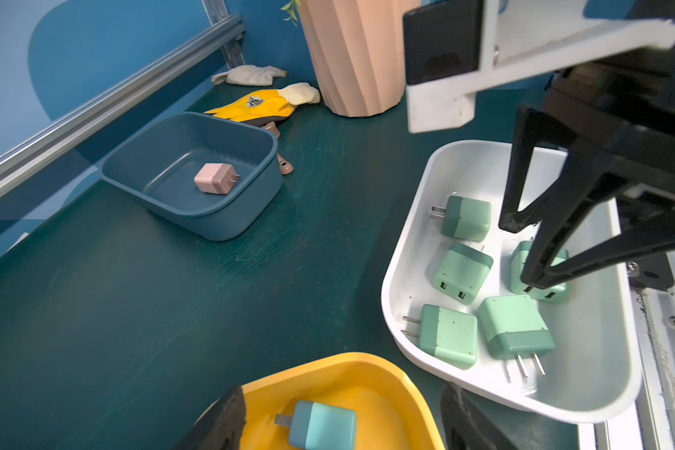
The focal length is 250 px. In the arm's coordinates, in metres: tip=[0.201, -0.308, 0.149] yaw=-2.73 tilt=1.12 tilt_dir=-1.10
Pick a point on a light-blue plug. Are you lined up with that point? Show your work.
Light-blue plug: pixel (323, 424)
Going straight down, the gripper lands at: (362, 413)
Offset right in the image ≈ -0.025 m
Offset up in the image ≈ -0.009 m
Image right, in the arm's axes = (cos(yaw), sin(yaw)) = (cos(-2.73), sin(-2.73)) = (-0.916, -0.400)
Image up, in the arm's axes = (-sin(yaw), cos(yaw)) = (0.400, -0.916)
Move = offset right × image right + offset up × image up = -0.025 × (-0.916, -0.400) + (-0.009) × (0.400, -0.916) = (0.019, 0.018) m
Goal = tip + move = (0.201, -0.308) + (0.019, 0.018) = (0.220, -0.290) m
Distance to move = √(0.019² + 0.018²) = 0.026 m
Lined up (within 0.02 m)? 0.026 ≥ 0.02, so no
